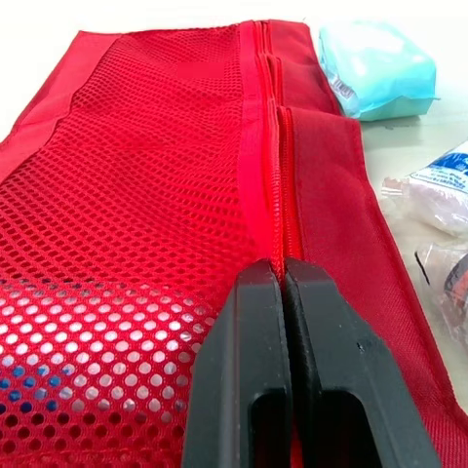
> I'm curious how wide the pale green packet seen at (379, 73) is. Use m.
0.058 meters
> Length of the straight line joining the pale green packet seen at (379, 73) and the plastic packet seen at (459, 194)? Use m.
0.077 meters
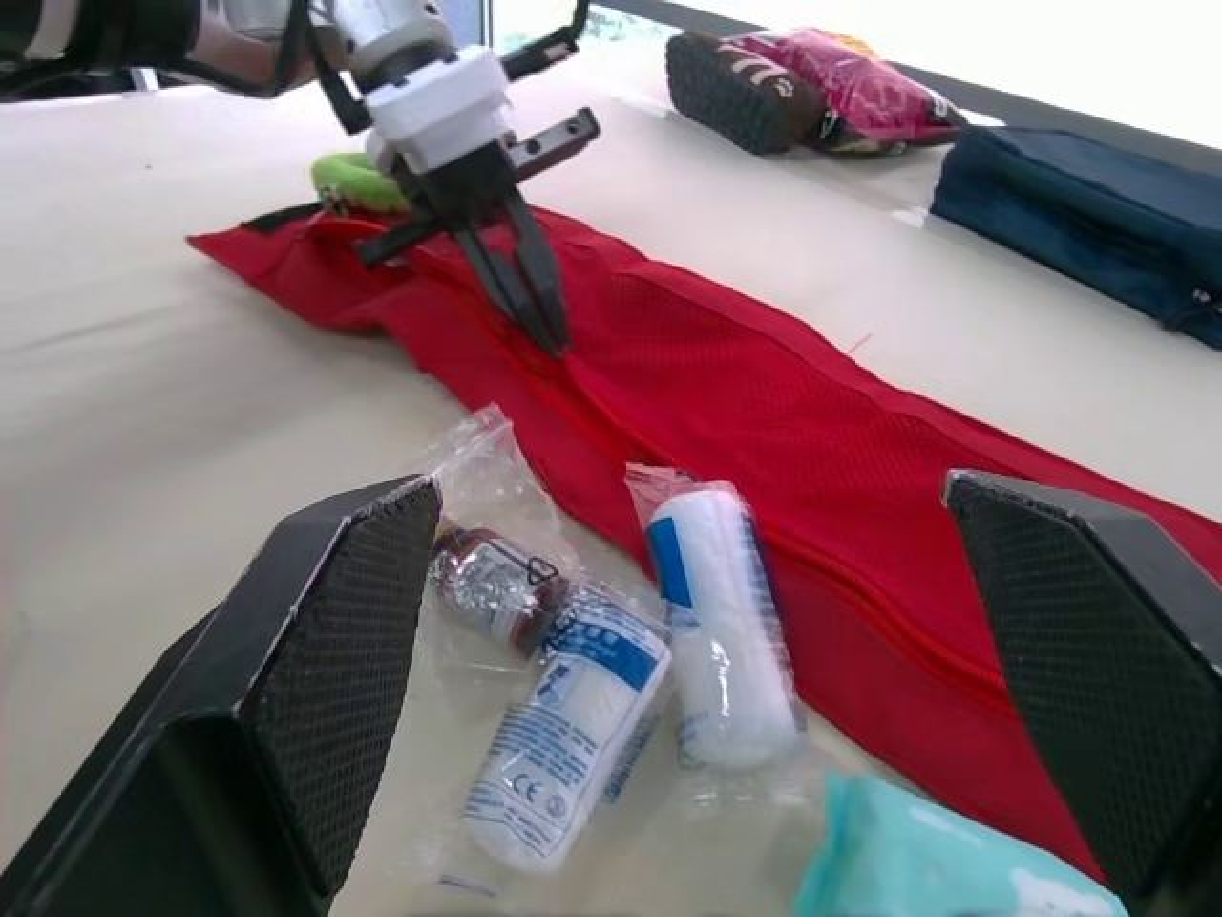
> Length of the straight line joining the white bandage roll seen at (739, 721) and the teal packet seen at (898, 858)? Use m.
0.054 meters
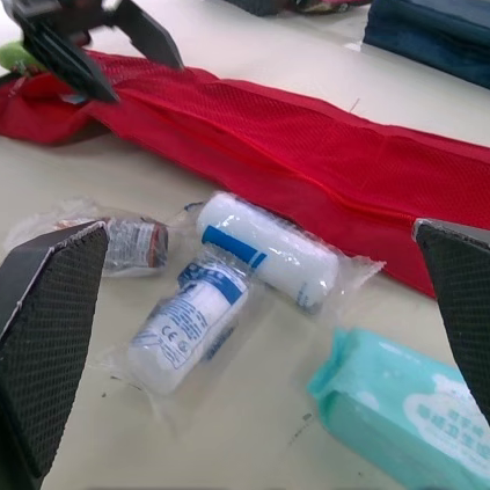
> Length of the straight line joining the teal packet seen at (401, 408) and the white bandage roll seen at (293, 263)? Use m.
0.087 meters
